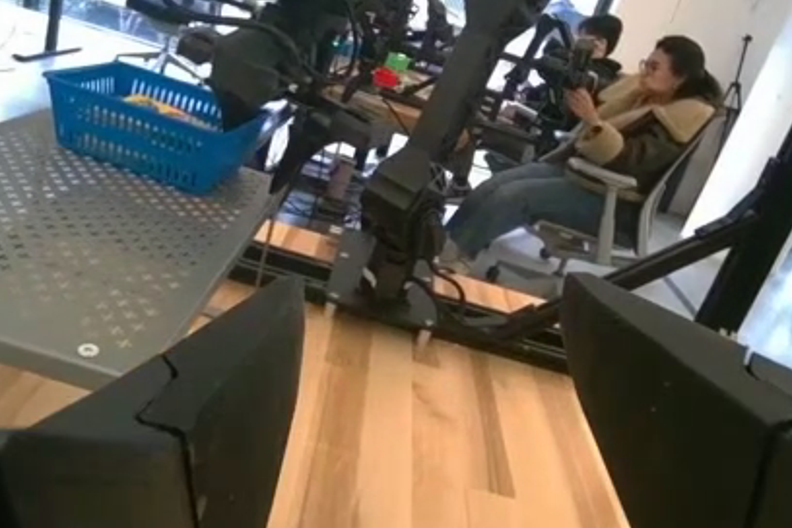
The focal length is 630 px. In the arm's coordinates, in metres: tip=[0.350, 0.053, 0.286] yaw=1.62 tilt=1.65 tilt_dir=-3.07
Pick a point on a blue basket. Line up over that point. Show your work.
Blue basket: at (158, 146)
Going straight down, the gripper lands: below the image
Offset right in the image ≈ -0.167 m
Offset up in the image ≈ 0.376 m
Image right, in the arm's axes = (cos(yaw), sin(yaw)) = (cos(1.62), sin(1.62)) = (-0.049, 0.999)
Image up, in the arm's axes = (-sin(yaw), cos(yaw)) = (-0.999, -0.049)
Move = offset right * image right + offset up * image up = -0.167 * (-0.049, 0.999) + 0.376 * (-0.999, -0.049) = (-0.367, -0.185) m
Target = tip + move = (0.350, 0.053) + (-0.367, -0.185) = (-0.017, -0.132) m
Length of the move = sqrt((-0.367)^2 + (-0.185)^2) = 0.411 m
Lined up before moving (within 0.02 m)? 0.411 >= 0.02, so no
